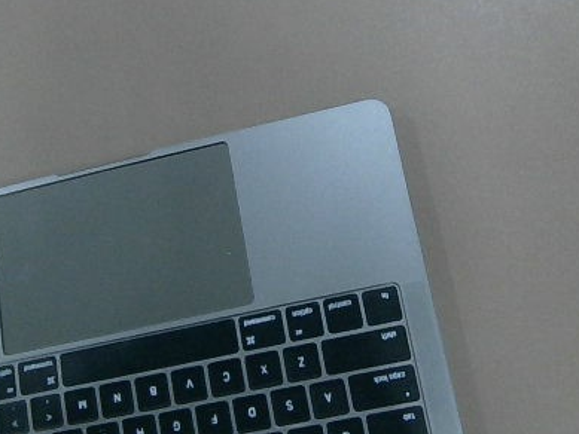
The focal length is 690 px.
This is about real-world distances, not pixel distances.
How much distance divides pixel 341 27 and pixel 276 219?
10.8cm

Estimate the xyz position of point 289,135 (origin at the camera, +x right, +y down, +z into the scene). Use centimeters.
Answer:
(0.0, -4.1, 34.9)

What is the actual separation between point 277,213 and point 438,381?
11.1cm

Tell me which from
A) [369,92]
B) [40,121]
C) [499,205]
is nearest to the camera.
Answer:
[499,205]

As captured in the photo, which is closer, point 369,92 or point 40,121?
point 369,92

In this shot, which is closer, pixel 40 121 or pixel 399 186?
pixel 399 186

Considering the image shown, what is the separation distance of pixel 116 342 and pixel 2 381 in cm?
6.5

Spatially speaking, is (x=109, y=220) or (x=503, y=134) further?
(x=109, y=220)

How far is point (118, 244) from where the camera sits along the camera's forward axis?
14.15 inches

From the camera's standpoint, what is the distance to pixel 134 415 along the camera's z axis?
1.131ft

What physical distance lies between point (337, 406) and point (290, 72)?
17.1cm

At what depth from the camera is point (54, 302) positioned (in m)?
0.362

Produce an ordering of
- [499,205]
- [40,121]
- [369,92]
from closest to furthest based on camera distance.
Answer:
[499,205], [369,92], [40,121]

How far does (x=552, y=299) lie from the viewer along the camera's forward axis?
0.320m

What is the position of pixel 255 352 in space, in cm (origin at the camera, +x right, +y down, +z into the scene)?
(-1.6, 6.6, 33.6)

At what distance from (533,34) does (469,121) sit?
5.4 cm

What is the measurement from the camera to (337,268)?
13.15 inches

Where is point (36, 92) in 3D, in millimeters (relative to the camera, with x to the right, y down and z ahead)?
(-143, -70, 393)

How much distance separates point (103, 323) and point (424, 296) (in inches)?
6.37

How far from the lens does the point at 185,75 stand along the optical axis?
0.375 metres

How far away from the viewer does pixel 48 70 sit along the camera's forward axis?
0.393 metres

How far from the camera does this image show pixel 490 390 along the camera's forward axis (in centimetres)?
32.1

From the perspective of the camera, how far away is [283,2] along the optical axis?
1.211 ft
